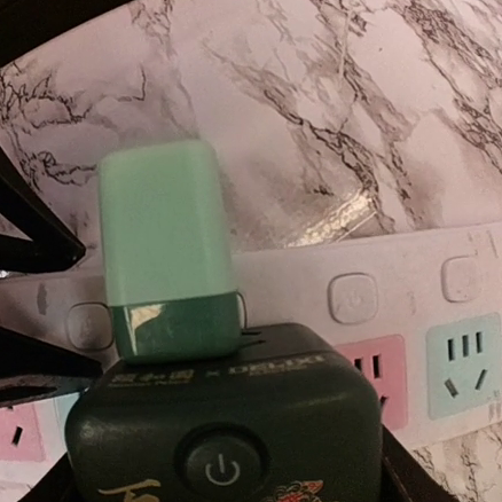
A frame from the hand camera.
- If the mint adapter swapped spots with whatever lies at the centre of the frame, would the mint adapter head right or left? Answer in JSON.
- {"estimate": "right"}
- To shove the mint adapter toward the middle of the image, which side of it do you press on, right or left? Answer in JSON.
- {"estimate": "left"}
